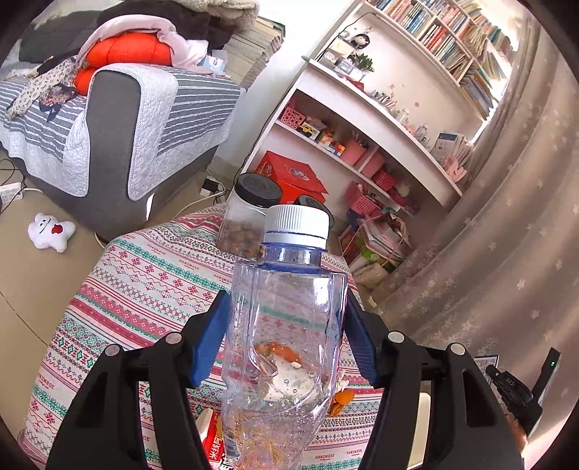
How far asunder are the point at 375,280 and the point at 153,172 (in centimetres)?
107.9

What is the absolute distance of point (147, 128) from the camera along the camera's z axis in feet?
1.133

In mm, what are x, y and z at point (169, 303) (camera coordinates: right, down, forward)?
(-179, 100, 302)

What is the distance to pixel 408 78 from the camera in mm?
848

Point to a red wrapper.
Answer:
(214, 439)

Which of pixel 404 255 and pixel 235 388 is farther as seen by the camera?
pixel 404 255

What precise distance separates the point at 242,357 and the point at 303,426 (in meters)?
0.050

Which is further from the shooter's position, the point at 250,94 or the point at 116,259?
the point at 250,94

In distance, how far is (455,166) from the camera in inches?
28.22

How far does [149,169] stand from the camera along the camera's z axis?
45.4cm

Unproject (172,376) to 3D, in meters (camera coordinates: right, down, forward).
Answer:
(-0.035, 0.043, 0.053)

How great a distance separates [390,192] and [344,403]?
1.074 metres

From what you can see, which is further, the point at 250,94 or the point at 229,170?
the point at 229,170

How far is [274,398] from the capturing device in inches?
3.31

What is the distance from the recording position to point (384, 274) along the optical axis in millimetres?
1051

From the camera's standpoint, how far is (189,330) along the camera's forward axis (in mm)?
78

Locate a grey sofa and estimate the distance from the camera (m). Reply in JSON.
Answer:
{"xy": [119, 119], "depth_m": 0.300}

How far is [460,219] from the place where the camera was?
2.374 ft

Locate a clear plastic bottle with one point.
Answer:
(286,325)

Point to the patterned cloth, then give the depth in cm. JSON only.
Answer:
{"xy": [145, 289], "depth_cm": 29.2}

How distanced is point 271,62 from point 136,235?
1015 millimetres
